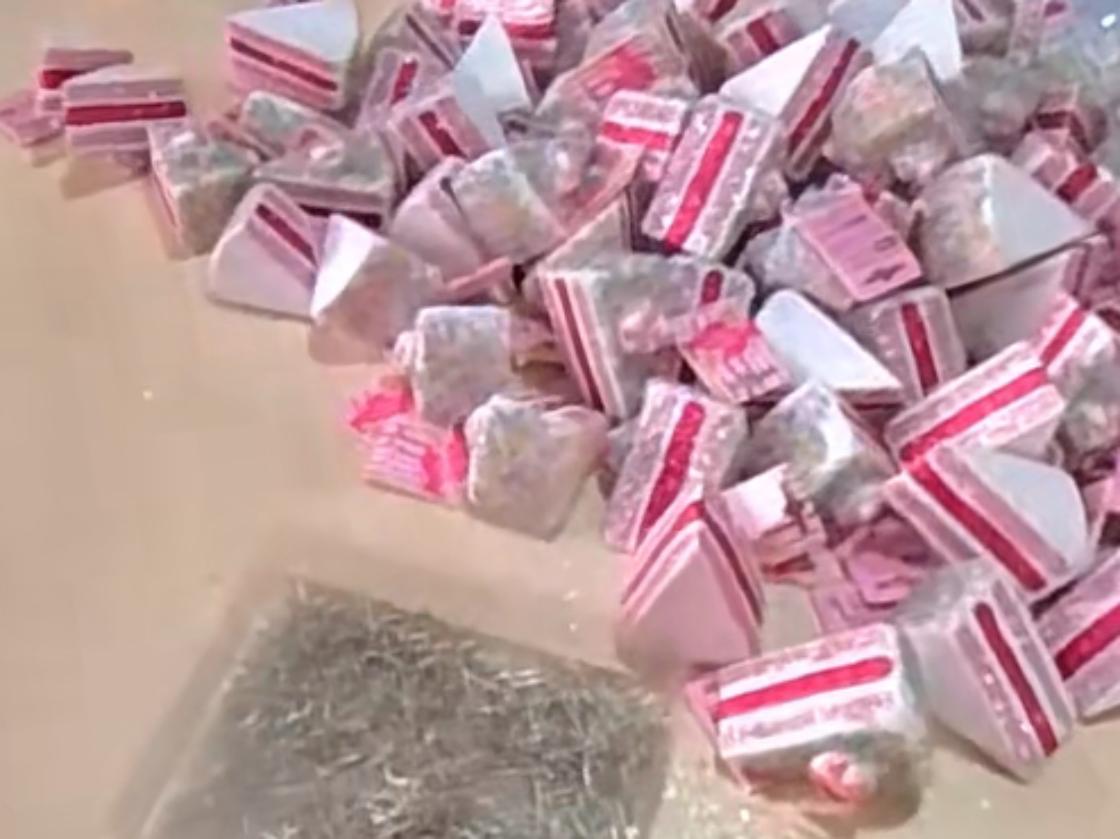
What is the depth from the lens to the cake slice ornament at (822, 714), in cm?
57.9
